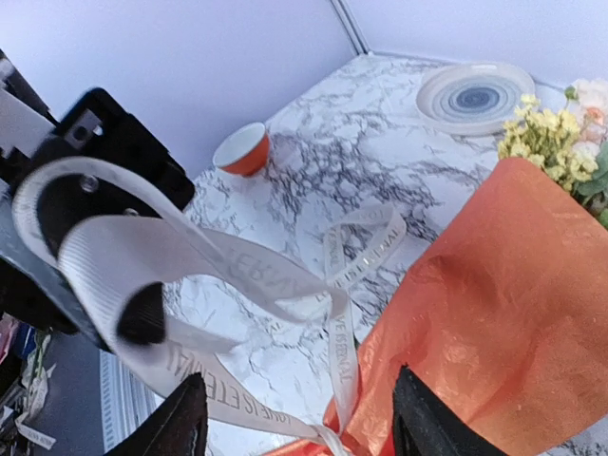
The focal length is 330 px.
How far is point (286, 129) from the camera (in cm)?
65.9
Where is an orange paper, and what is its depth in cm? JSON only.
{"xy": [497, 317], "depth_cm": 20.1}
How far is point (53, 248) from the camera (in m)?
0.067
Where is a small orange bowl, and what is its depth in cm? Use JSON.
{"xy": [231, 161], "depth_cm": 54.8}
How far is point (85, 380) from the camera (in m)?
0.455
